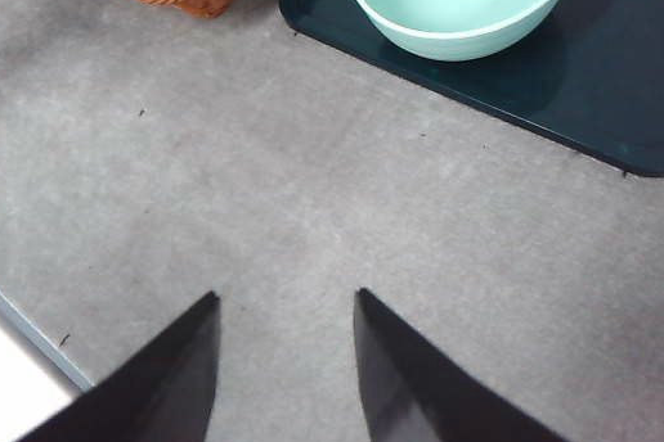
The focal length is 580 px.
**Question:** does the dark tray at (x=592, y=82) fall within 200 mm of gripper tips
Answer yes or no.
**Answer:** No

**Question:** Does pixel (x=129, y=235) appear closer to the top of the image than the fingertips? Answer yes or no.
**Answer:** Yes

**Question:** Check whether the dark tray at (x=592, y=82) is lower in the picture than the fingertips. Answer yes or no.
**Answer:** No

